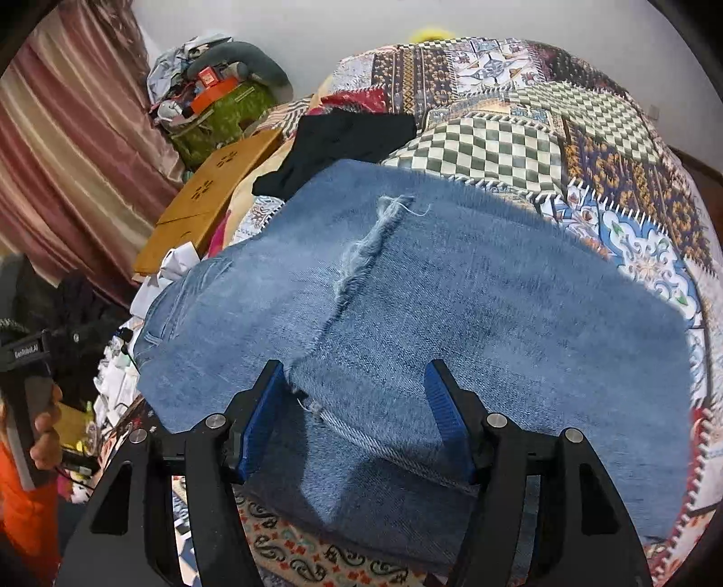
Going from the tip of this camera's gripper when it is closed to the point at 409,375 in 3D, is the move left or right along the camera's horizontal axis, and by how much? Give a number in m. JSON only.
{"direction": "right", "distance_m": 0.023}

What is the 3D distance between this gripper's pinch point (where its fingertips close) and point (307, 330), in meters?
0.033

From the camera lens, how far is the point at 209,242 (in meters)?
0.535

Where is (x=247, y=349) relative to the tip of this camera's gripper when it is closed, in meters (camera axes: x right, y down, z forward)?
(-0.058, -0.010, 0.012)

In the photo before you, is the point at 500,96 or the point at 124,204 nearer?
the point at 500,96

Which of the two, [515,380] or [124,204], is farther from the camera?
[124,204]

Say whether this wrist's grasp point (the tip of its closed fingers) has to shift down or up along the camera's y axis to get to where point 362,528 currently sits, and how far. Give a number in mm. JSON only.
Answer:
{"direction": "down", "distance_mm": 53}

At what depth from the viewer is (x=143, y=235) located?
1.224 metres

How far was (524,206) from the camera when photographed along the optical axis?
0.188 metres

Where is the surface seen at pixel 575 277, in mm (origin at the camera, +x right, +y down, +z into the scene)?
(125, -13, 120)

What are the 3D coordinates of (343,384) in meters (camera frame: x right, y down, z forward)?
(-0.004, 0.036, 0.115)

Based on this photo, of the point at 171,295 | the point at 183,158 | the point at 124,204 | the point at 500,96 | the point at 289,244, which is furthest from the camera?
the point at 183,158

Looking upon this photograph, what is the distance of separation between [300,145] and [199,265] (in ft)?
1.009

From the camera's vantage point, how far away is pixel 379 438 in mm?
100

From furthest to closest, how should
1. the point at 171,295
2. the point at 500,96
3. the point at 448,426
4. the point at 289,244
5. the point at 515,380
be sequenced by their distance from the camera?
the point at 171,295
the point at 500,96
the point at 289,244
the point at 515,380
the point at 448,426

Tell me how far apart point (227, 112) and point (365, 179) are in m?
1.430

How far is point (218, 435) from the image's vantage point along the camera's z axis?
0.066 m

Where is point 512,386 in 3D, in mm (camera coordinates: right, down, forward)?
(68, 37, 102)

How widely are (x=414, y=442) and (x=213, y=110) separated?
160.7 centimetres

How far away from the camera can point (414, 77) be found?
466 mm

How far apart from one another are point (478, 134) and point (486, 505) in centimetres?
31.3

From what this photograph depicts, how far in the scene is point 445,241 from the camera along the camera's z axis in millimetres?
144

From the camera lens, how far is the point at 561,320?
0.367ft

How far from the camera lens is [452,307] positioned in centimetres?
12.6

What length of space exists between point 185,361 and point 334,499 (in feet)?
0.390

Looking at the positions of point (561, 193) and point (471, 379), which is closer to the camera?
point (471, 379)

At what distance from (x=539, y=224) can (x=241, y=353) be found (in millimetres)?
193
